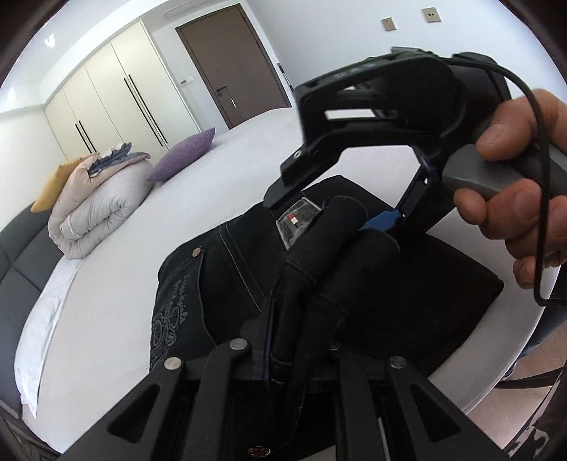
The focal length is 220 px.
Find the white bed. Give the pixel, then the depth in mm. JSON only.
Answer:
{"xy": [117, 284], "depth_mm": 399}

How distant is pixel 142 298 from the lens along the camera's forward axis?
309mm

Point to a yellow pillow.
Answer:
(46,192)

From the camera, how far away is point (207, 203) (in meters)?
0.469

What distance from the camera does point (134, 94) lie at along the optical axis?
59.21 inches

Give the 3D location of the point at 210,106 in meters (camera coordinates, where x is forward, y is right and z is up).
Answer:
(2.272, -0.936, 1.802)

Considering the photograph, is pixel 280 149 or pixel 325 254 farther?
pixel 280 149

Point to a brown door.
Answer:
(230, 60)

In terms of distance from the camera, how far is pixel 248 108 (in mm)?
2404

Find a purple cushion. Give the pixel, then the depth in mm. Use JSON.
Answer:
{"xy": [184, 156], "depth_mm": 953}

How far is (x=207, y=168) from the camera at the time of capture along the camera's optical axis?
2.376 ft

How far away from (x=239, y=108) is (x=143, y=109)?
1245 mm

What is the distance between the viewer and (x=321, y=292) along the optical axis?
7.6 cm

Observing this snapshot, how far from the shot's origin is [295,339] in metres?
0.075

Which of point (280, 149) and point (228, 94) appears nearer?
point (280, 149)

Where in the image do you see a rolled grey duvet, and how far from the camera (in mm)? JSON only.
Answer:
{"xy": [99, 202], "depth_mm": 741}

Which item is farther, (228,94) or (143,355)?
(228,94)

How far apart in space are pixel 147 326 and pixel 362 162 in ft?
1.386

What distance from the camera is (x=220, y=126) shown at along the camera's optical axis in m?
2.474

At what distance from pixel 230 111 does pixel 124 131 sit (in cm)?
138.6

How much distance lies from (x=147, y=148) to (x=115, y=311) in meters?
2.390

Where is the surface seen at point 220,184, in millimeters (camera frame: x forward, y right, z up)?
(524, -159, 156)
